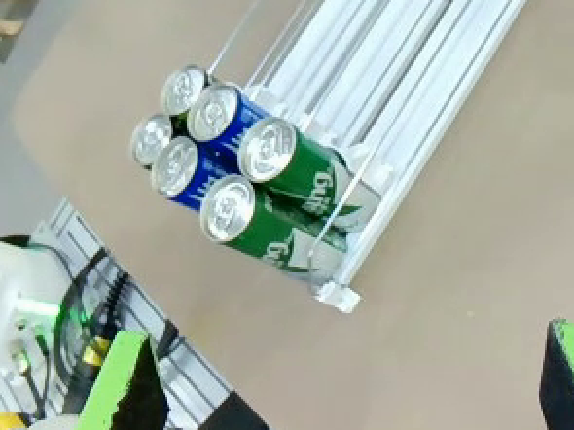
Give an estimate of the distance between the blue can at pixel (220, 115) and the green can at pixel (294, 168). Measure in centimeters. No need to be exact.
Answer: 9 centimeters.
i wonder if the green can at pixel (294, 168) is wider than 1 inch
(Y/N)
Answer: Y.
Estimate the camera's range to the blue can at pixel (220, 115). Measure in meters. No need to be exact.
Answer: 0.56 meters.
